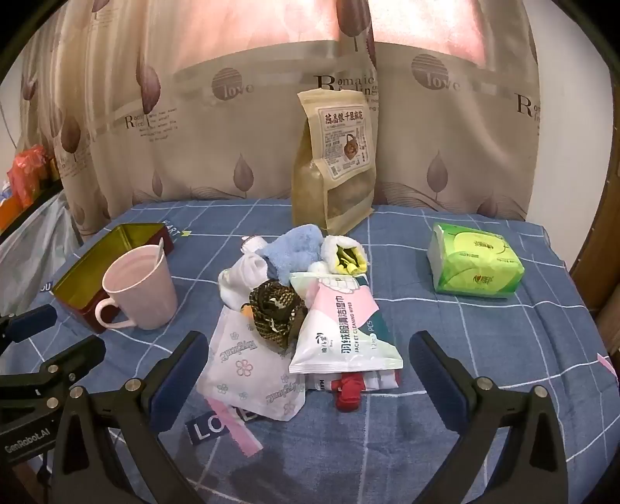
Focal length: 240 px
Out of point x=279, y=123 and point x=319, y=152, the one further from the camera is point x=279, y=123.
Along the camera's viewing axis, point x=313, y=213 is 37.2 centimetres out.
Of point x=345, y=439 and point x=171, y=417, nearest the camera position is point x=171, y=417.
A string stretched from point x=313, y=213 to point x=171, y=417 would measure 34.2 centimetres.
